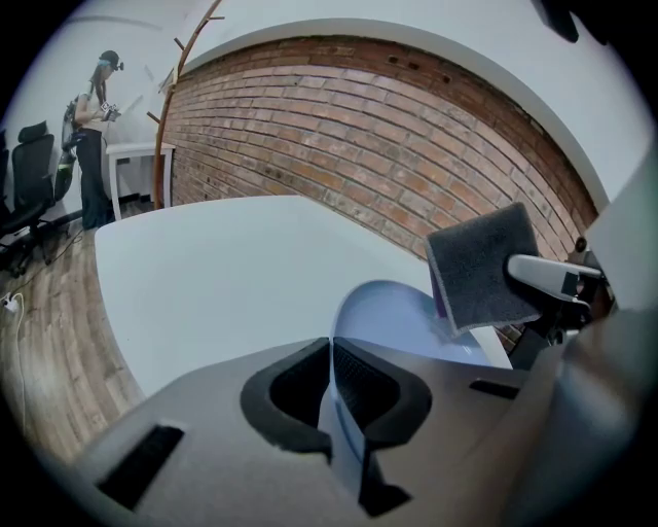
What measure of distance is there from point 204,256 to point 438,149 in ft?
2.136

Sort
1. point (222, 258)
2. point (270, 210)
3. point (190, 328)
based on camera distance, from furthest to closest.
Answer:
1. point (270, 210)
2. point (222, 258)
3. point (190, 328)

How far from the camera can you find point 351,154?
0.475 metres

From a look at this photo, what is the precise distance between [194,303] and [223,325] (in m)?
0.039

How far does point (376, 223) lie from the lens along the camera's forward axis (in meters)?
0.532

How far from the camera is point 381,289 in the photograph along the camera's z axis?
193 mm

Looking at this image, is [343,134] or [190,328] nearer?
[190,328]

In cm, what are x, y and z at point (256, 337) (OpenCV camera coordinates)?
(-6.7, 7.1, 12.9)

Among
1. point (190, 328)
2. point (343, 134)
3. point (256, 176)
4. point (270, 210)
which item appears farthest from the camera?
point (256, 176)

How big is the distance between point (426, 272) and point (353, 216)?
31.6 centimetres

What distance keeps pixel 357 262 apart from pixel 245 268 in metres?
0.210

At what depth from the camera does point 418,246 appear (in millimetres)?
502

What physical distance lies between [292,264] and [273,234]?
0.087 meters

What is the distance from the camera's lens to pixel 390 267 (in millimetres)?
362

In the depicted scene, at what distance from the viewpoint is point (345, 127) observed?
1.453ft

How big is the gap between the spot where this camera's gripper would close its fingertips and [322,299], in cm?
9.2

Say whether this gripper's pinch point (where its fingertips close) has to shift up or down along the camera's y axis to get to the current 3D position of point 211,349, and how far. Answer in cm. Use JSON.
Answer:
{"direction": "down", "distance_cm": 2.1}

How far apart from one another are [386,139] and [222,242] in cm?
55.4

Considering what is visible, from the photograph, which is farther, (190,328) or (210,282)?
(210,282)

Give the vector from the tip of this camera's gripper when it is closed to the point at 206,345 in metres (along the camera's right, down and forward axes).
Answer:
(-0.110, 0.017, -0.010)

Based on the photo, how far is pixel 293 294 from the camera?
187mm

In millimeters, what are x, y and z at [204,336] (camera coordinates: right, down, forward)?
(-107, 64, 105)

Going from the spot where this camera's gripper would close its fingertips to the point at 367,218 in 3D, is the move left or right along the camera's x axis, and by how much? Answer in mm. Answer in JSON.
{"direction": "right", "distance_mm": 133}

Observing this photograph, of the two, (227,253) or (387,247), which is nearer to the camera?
(227,253)

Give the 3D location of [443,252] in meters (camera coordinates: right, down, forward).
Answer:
(0.113, -0.009, 0.132)

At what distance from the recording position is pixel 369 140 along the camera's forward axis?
43.6cm

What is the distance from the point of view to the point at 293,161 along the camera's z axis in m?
0.556
